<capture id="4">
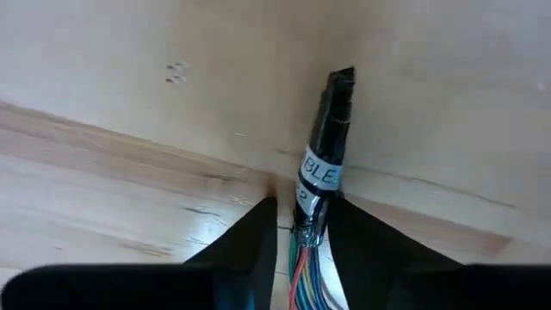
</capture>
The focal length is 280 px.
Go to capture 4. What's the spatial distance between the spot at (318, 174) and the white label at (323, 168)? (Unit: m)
0.003 metres.
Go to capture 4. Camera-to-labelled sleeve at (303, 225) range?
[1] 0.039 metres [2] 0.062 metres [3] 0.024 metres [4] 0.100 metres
[4] 0.100 metres
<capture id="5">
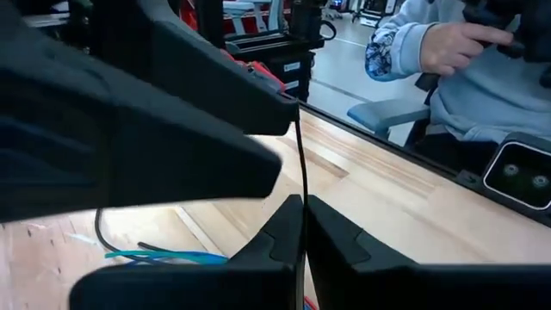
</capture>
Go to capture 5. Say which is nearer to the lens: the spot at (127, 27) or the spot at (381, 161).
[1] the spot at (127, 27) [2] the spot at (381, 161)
[1] the spot at (127, 27)
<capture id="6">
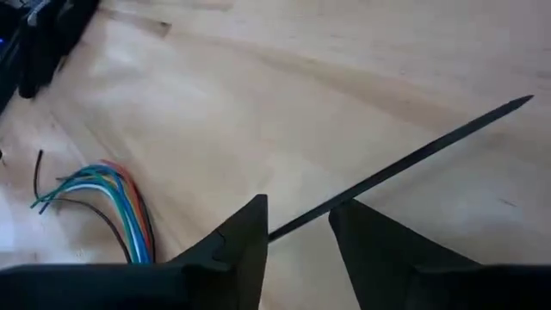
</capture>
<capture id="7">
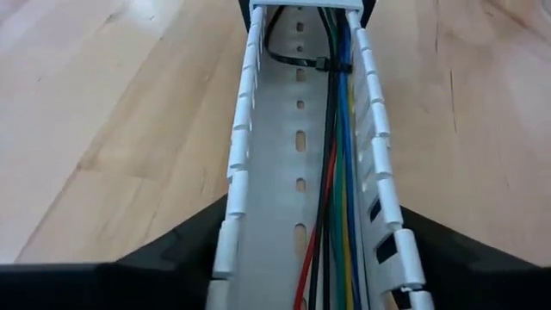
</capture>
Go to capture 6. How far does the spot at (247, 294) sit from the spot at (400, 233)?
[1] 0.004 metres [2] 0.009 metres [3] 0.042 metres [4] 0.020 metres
[3] 0.042 metres
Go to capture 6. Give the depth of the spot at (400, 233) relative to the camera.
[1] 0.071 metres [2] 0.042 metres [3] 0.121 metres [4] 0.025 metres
[1] 0.071 metres
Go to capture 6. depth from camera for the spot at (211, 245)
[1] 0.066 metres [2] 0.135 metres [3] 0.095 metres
[1] 0.066 metres
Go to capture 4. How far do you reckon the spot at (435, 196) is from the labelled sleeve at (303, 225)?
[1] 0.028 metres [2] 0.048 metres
[2] 0.048 metres
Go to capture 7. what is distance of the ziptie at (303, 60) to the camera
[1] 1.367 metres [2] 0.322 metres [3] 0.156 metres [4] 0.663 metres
[3] 0.156 metres
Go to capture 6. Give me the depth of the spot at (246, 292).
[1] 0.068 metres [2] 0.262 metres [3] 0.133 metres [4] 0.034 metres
[1] 0.068 metres
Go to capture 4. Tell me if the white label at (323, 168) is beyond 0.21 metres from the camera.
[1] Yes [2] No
[2] No
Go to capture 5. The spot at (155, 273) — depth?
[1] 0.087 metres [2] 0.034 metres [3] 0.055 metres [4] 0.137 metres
[2] 0.034 metres
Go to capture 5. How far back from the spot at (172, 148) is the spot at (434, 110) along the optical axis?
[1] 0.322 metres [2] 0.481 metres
[2] 0.481 metres
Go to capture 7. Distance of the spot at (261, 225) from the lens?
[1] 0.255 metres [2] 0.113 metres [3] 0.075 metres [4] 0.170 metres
[2] 0.113 metres
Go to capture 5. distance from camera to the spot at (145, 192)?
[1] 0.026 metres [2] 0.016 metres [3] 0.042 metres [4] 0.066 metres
[4] 0.066 metres
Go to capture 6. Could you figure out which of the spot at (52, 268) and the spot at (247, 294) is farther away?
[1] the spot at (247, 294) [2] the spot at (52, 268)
[1] the spot at (247, 294)
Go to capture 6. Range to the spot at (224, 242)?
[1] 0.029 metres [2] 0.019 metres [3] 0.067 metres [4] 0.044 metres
[3] 0.067 metres
